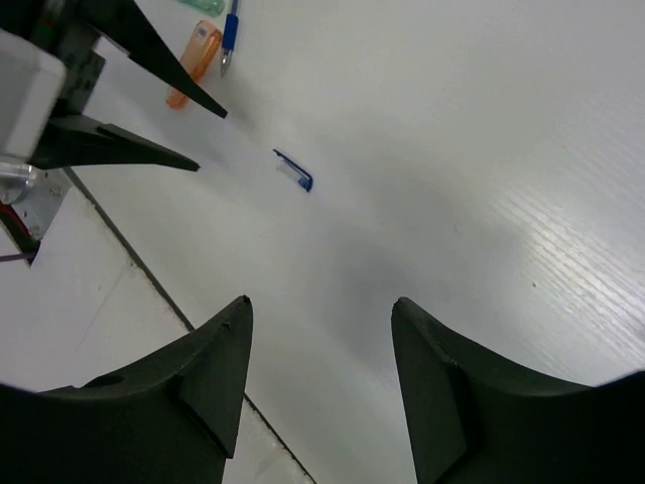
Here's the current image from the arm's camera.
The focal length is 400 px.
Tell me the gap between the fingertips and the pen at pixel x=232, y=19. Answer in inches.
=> 12
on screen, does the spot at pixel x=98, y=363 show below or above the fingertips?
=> Below
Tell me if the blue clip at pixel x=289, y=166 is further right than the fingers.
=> No
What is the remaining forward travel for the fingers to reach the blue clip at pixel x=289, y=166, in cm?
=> 19
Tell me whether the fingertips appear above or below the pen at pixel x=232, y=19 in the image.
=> Below
